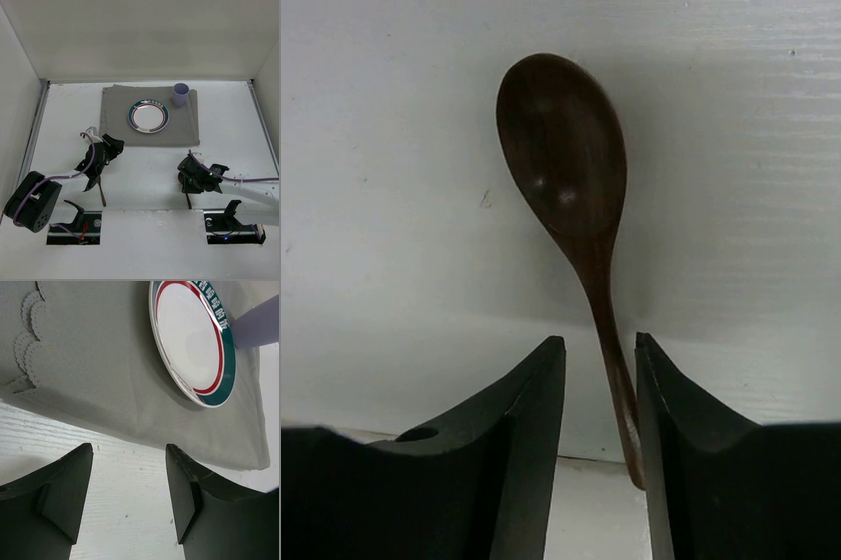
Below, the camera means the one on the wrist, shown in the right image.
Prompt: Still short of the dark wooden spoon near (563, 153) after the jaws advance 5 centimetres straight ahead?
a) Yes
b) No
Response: b)

